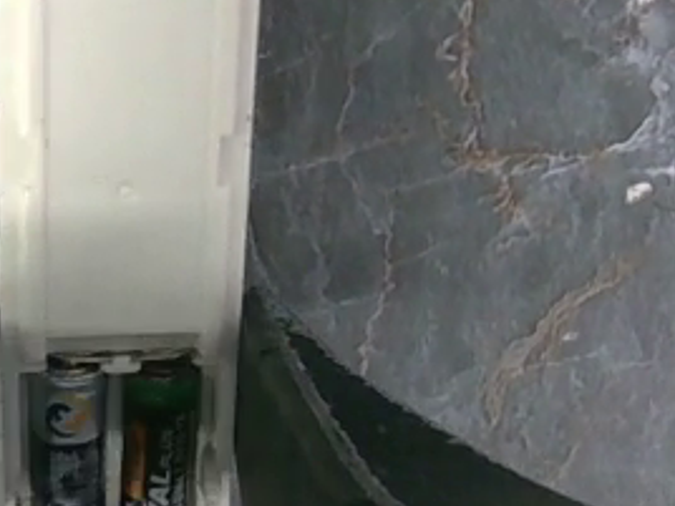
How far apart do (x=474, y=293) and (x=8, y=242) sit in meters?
0.07

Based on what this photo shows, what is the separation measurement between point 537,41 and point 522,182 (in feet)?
0.07

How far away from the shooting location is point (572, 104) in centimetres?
15.6

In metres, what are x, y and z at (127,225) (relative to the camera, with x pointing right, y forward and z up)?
(-0.024, 0.123, 0.003)

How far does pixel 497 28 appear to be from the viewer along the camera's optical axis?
0.490ft

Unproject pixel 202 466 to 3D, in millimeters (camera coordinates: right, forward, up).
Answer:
(-17, 140, -27)

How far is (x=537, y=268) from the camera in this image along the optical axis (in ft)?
0.54

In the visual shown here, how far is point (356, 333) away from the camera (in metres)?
0.16

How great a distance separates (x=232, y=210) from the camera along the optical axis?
12.7 centimetres

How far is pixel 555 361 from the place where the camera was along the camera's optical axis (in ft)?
0.56

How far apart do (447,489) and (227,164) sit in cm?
5.2

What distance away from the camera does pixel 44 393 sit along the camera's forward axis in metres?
0.13

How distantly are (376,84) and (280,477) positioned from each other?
6.4cm

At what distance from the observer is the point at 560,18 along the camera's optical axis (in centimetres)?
15.1

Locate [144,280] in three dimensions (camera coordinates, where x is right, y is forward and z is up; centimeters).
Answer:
(-2.3, 12.7, -0.3)

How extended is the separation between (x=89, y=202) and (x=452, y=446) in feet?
0.16

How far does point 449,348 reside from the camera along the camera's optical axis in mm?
167
